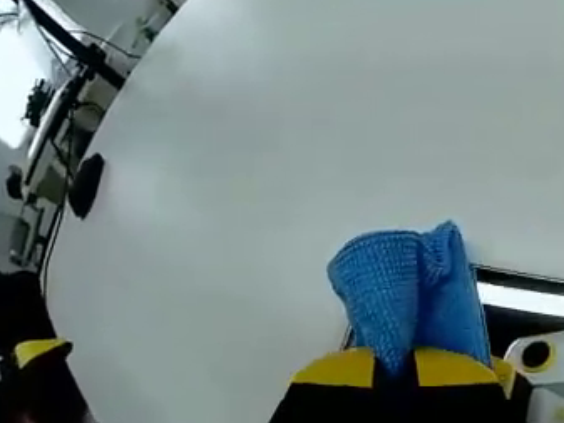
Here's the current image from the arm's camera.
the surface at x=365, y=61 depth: 22.1 centimeters
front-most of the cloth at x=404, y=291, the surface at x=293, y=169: the cloth at x=404, y=291
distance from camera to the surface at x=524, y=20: 15.4 centimeters
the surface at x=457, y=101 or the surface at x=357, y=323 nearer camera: the surface at x=357, y=323
